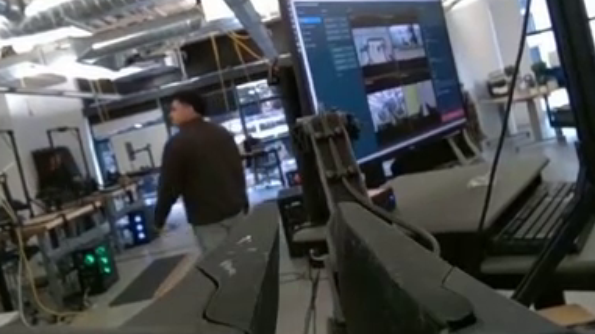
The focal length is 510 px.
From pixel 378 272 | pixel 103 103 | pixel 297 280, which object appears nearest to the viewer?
pixel 378 272

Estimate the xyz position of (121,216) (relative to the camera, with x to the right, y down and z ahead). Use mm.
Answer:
(-2012, 558, 5625)

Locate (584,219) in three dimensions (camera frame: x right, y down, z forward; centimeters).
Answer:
(39.4, 7.1, 72.7)

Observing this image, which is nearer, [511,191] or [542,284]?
[542,284]

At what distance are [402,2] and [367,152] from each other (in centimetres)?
47.7

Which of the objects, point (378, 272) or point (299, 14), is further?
point (299, 14)

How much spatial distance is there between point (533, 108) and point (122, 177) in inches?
178.40

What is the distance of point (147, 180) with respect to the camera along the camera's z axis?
18.939 feet

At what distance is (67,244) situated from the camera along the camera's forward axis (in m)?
4.448

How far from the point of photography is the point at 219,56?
5923 mm

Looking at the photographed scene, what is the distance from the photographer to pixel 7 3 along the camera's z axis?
3791 mm

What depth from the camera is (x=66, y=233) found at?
4653mm

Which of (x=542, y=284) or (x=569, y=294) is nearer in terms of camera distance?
(x=542, y=284)

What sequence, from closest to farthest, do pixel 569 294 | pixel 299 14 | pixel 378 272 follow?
pixel 378 272 → pixel 569 294 → pixel 299 14

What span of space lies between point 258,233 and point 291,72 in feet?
3.821

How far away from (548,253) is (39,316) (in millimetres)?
4132

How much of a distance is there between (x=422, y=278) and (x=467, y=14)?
590.6 centimetres

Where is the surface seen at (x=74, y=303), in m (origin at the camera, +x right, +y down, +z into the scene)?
(-1.900, 1.160, 4.184)

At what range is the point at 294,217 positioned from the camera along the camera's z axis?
418.2 cm

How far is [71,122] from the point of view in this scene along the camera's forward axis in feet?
18.509

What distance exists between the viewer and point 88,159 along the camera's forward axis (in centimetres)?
558.1

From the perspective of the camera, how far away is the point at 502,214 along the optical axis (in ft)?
3.764

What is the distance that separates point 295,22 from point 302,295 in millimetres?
2580
